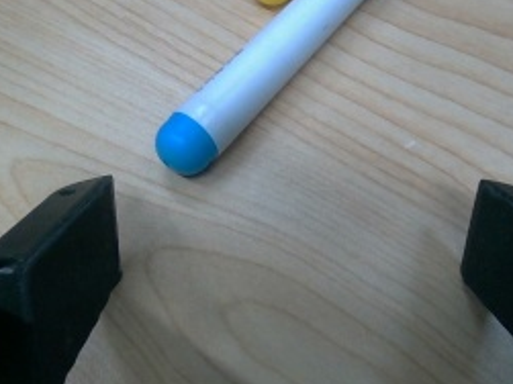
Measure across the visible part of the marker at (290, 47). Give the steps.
Actual span ~ 1.4 cm
Opposite edges: (268, 25), (304, 61)
Span in the image = sqrt((304 - 268)**2 + (61 - 25)**2) = 51 px
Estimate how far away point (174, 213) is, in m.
0.109
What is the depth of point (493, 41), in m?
0.135
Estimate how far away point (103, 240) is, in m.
0.082
